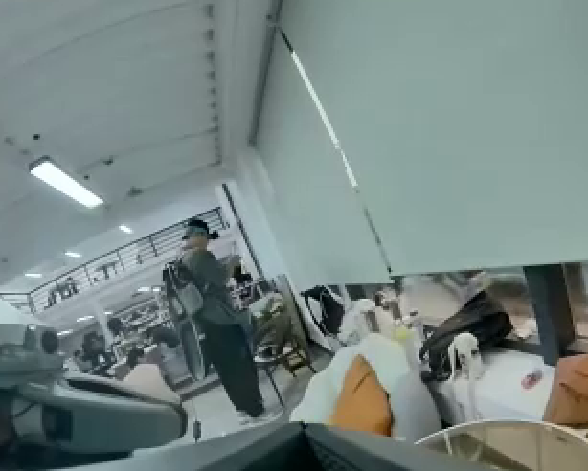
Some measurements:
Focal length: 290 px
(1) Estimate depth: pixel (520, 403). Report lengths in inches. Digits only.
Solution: 26
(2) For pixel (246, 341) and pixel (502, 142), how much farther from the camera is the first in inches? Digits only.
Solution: 52
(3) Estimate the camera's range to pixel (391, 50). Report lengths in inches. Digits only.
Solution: 40
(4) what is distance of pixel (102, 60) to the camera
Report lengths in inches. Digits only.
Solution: 70
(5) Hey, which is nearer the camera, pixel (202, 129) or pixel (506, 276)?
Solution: pixel (506, 276)
